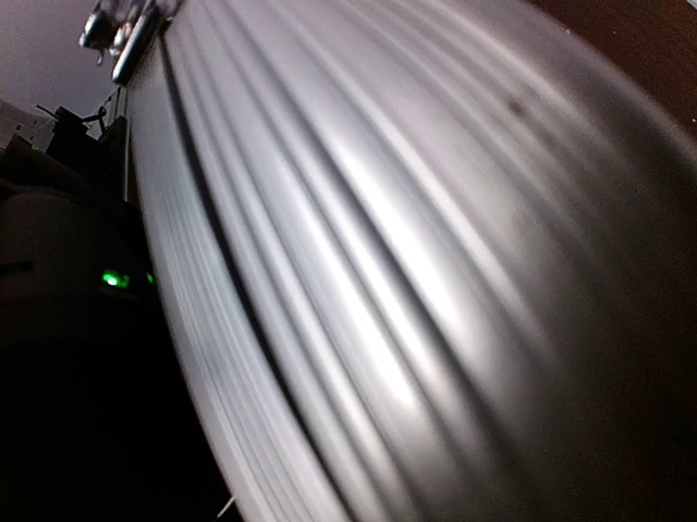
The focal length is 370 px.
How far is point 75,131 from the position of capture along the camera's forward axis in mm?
392

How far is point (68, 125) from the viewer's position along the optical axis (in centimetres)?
37.6

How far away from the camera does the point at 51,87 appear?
1.696ft

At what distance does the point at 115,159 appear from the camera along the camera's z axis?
46.1cm
